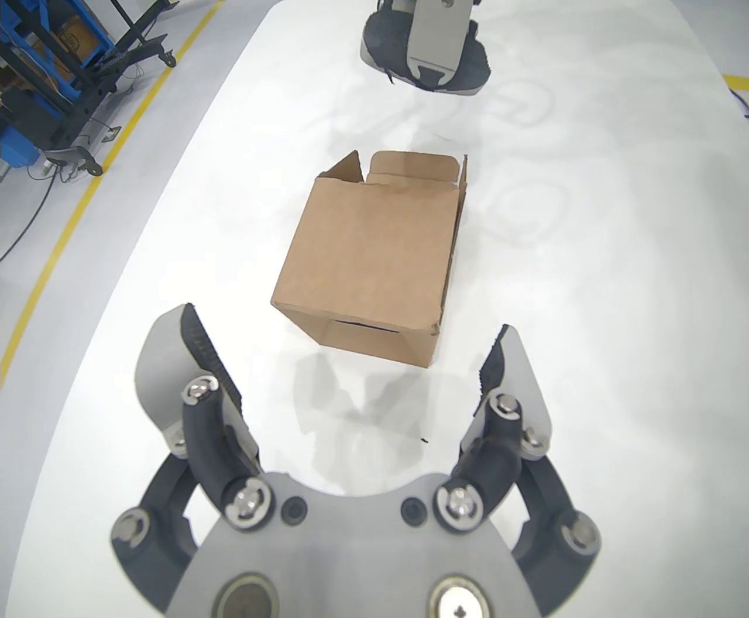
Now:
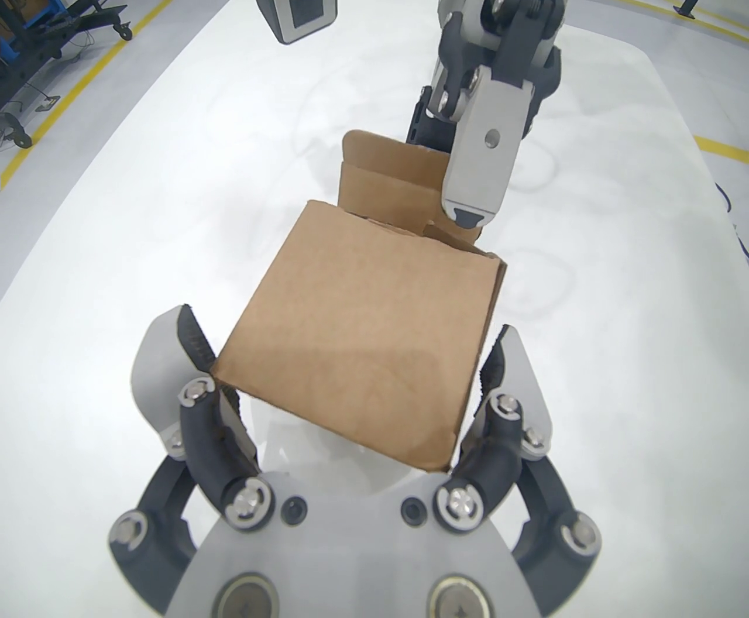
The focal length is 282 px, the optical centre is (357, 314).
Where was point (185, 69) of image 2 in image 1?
[230, 86]
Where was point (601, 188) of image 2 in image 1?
[607, 128]
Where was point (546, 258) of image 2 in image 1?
[548, 197]
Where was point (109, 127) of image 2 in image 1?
[167, 149]
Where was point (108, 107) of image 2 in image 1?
[164, 131]
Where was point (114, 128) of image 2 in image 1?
[172, 149]
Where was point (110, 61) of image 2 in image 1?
[160, 88]
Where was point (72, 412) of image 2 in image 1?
hidden
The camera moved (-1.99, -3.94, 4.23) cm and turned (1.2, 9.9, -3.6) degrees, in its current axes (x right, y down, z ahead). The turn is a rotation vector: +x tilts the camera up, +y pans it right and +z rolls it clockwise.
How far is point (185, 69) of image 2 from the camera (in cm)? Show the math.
Same point in image 1: (230, 86)
Lens distortion: too large to triangulate
Depth ~ 28.6 cm
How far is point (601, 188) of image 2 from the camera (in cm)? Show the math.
Same point in image 1: (607, 128)
Lens distortion: too large to triangulate
Depth ~ 22.8 cm
